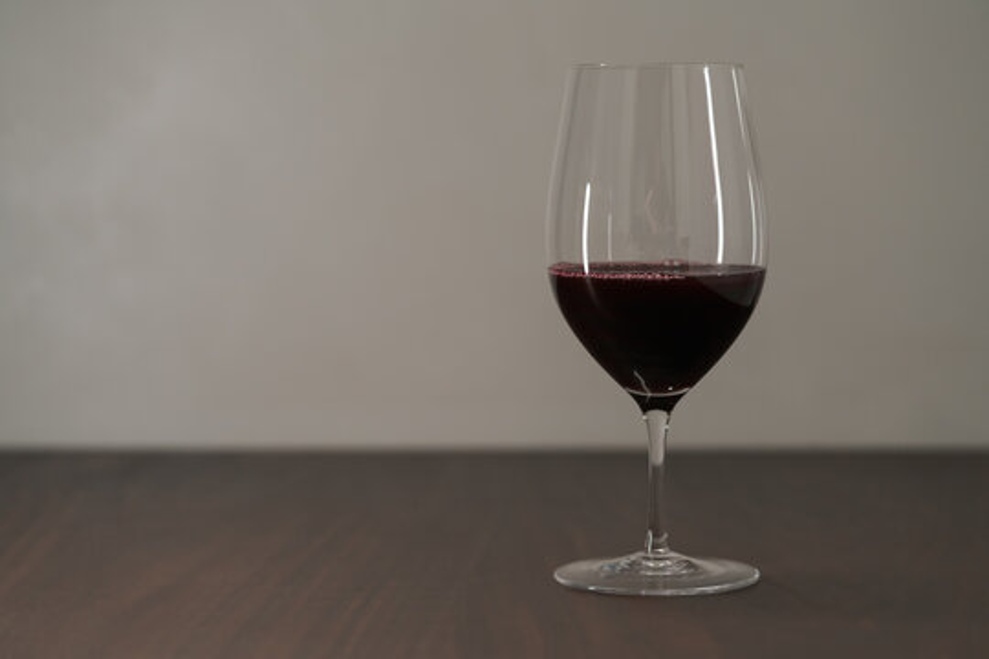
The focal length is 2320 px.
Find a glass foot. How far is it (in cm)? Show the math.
Pixel: (656, 575)
Edges: (554, 573), (757, 575)
Size in pixels = sqrt((757 - 554)**2 + (575 - 573)**2) = 203 px
True size ~ 8.4 cm
Depth = focal length * true size / size in pixels = 2320 * 8.4 / 203 = 96.0 cm
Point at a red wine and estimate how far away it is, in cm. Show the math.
Pixel: (656, 321)
Edges: (566, 319), (746, 321)
Size in pixels = sqrt((746 - 566)**2 + (321 - 319)**2) = 180 px
True size ~ 7.3 cm
Depth = focal length * true size / size in pixels = 2320 * 7.3 / 180 = 94.1 cm
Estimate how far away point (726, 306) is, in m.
0.943
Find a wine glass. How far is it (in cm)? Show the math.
Pixel: (654, 266)
Edges: (654, 64), (658, 592)
Size in pixels = sqrt((658 - 654)**2 + (592 - 64)**2) = 528 px
True size ~ 21.2 cm
Depth = focal length * true size / size in pixels = 2320 * 21.2 / 528 = 93.2 cm
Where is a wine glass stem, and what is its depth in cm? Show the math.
Pixel: (656, 480)
Edges: (656, 553), (658, 410)
Size in pixels = sqrt((658 - 656)**2 + (553 - 410)**2) = 143 px
True size ~ 6.0 cm
Depth = focal length * true size / size in pixels = 2320 * 6.0 / 143 = 97.3 cm
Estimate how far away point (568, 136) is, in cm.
94.1
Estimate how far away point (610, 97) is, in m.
0.926
